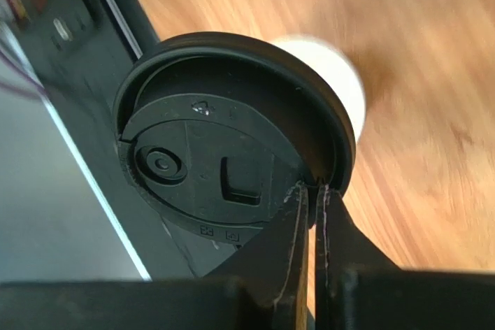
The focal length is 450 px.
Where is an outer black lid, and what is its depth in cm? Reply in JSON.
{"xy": [233, 123], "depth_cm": 13.8}
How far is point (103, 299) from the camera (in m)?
0.033
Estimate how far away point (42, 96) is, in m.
0.488
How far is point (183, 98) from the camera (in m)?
0.135
